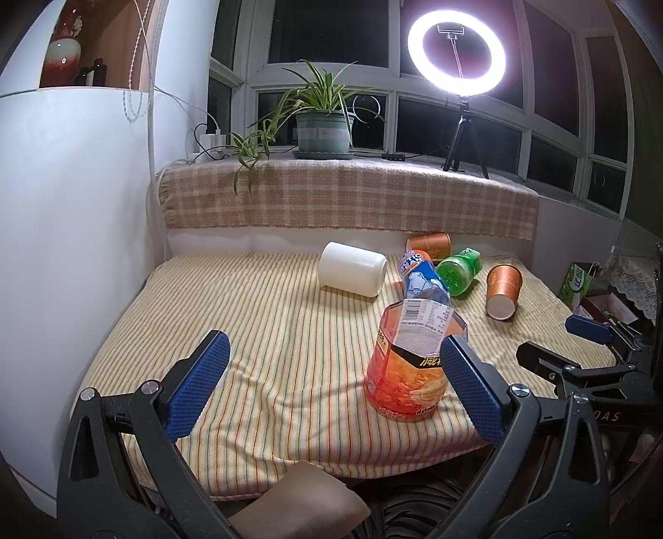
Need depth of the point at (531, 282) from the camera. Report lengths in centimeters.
around 49.0 cm
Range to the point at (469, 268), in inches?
around 16.7 in
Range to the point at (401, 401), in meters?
around 0.205 m
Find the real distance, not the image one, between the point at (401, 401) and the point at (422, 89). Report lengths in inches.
around 55.6 in
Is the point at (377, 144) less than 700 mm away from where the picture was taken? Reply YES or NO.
NO
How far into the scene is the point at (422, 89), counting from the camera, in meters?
around 1.054 m
